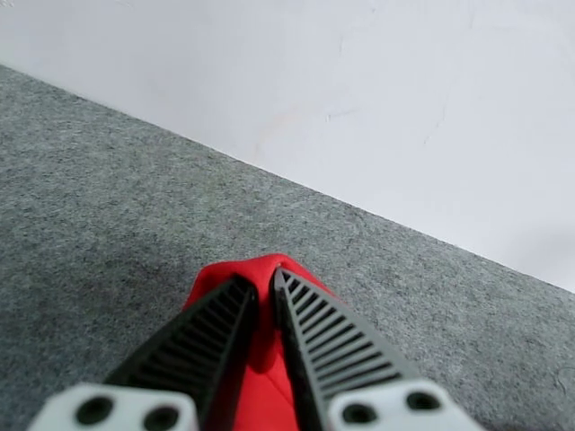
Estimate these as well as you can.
The estimated depth of point x=397, y=127 from the camera is thirty-two centimetres.
Given the white wall at x=358, y=89 and point x=171, y=410, the farther one from the lens is the white wall at x=358, y=89.
Of point x=93, y=345 and point x=260, y=139, the one with the larger depth is point x=260, y=139.
